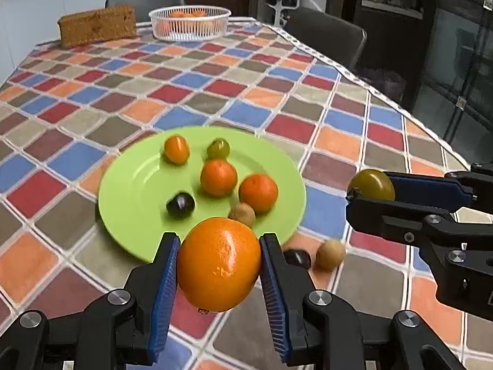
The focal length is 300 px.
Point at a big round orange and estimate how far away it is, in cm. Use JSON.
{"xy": [218, 264], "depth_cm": 10.1}
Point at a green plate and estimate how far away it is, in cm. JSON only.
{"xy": [136, 188], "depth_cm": 32.4}
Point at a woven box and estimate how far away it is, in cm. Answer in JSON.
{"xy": [112, 23], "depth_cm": 84.3}
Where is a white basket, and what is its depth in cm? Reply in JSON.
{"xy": [172, 29], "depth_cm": 83.2}
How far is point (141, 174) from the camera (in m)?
0.343
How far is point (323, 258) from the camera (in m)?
0.247
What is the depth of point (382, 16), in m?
1.866
